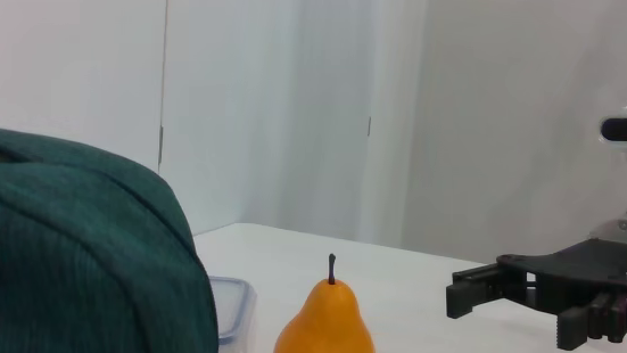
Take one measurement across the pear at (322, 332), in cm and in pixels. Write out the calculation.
Actual size ~ 6.1 cm
Endpoints: (273, 352), (361, 317)
Apparent size = sqrt((361 - 273)**2 + (352 - 317)**2) = 95 px
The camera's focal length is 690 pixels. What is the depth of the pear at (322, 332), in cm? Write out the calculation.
Distance = focal length * actual size / apparent size = 690 * 6.1 / 95 = 44.3 cm
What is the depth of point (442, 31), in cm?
157.8
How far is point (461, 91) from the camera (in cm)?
157.4
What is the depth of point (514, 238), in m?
1.53
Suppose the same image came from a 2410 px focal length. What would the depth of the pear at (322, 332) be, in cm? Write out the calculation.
Distance = focal length * actual size / apparent size = 2410 * 6.1 / 95 = 154.7 cm
